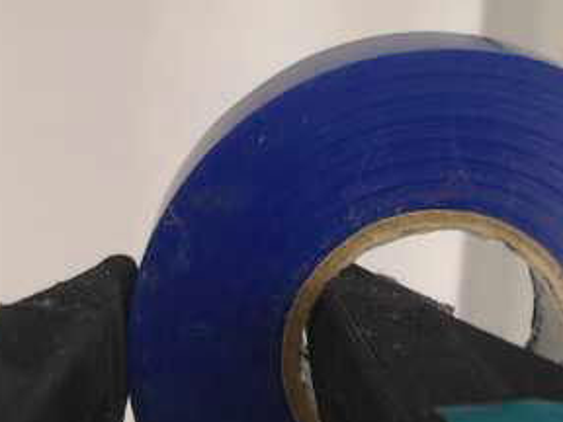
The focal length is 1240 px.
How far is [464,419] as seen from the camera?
3.62 inches

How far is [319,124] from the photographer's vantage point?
0.135 meters

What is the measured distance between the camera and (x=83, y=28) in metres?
0.390

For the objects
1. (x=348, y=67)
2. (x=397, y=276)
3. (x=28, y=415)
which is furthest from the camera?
(x=397, y=276)

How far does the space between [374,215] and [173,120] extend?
25.7cm

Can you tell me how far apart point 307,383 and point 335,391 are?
1.4 cm

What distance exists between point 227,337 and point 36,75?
0.266m

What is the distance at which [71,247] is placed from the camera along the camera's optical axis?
39.1 centimetres

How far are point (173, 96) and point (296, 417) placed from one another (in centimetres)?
25.6

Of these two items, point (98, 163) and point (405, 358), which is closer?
point (405, 358)

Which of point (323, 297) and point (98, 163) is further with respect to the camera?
point (98, 163)

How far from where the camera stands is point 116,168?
390 millimetres

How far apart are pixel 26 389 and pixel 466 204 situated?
58 millimetres

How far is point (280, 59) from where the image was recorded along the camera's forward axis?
38.7 centimetres

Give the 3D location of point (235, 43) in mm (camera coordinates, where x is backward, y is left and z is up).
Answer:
(-388, 14, 52)

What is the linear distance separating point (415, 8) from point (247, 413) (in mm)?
260

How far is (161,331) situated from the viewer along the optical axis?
0.460 feet

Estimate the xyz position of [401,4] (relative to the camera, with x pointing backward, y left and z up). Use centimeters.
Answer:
(-38.5, -3.7, 6.3)

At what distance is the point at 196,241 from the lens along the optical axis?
0.138 meters

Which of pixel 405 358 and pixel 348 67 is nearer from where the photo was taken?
pixel 405 358

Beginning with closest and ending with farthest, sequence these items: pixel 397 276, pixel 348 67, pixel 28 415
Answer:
pixel 28 415 → pixel 348 67 → pixel 397 276

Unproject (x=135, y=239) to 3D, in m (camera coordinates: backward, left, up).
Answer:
(-0.390, 0.046, -0.009)

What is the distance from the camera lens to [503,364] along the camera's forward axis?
110 mm
